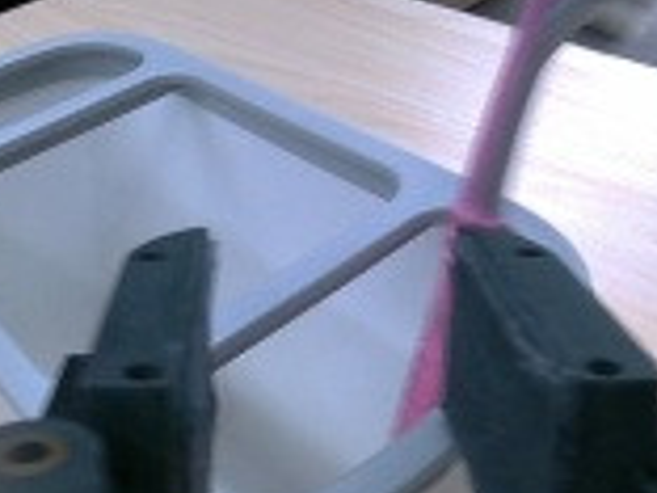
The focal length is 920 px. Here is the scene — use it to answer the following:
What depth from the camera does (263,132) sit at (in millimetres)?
183

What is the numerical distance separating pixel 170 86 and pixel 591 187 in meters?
0.196

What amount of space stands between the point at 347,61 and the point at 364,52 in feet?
0.039

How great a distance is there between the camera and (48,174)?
188mm

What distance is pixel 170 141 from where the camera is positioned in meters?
0.204

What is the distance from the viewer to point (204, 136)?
19.9cm

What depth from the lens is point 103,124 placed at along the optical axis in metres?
0.190

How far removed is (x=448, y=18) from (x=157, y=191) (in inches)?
11.48

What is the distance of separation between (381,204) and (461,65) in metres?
0.279

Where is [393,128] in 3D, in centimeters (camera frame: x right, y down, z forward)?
(2.6, -4.9, 38.5)

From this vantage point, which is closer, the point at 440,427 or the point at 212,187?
the point at 440,427

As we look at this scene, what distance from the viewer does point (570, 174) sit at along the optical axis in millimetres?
350

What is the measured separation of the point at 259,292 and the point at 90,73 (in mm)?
102

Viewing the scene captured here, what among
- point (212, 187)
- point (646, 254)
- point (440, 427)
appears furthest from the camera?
point (646, 254)

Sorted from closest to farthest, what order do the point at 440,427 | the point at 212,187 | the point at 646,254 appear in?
1. the point at 440,427
2. the point at 212,187
3. the point at 646,254

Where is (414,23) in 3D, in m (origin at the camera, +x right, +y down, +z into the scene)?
(0.042, -0.112, 0.465)

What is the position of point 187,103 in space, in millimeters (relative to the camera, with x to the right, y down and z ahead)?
(-31, -31, 197)

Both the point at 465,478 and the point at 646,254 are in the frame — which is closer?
the point at 465,478

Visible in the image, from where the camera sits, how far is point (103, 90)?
0.187 metres

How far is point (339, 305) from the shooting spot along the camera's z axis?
15.6 cm

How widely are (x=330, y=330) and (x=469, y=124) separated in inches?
9.44

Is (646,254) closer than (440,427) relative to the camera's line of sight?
No

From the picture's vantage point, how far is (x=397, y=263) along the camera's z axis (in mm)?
150
